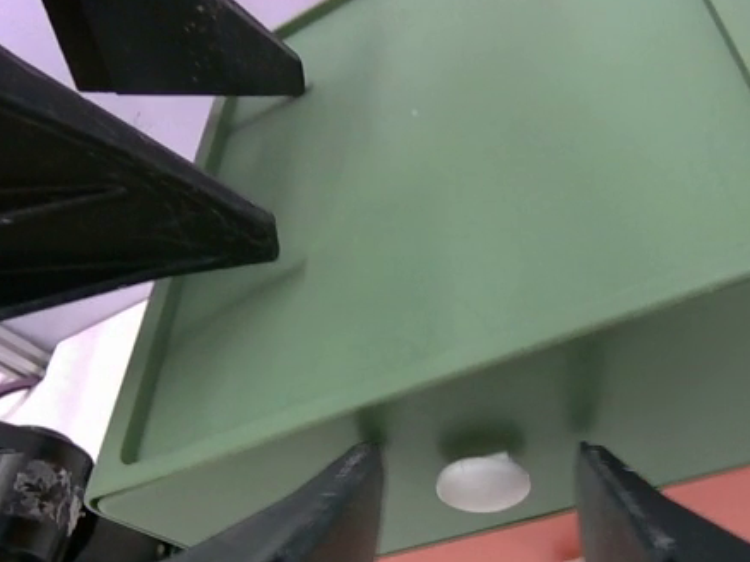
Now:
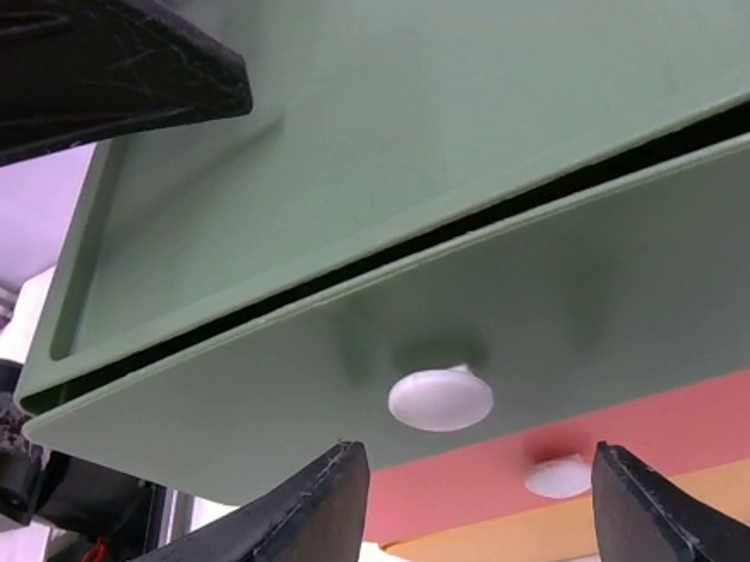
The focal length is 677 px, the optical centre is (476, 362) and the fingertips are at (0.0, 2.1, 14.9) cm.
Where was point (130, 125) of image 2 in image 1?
[171, 271]
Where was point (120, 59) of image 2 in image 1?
[167, 220]
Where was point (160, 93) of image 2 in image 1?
[199, 245]
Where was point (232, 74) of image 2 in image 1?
[262, 231]
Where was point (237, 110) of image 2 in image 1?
[264, 258]
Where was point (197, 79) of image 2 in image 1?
[233, 235]
